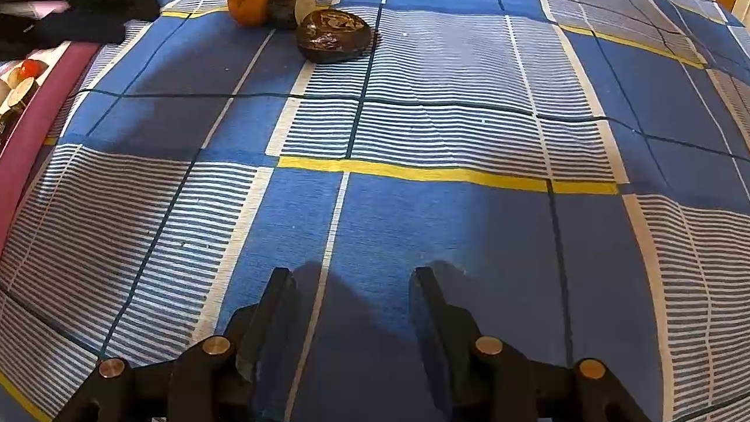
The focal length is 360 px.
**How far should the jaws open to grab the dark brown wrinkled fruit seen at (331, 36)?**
0.05 metres

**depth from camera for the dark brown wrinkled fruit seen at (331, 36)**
0.20 metres

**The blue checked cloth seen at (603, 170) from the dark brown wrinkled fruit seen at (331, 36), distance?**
0.16 metres

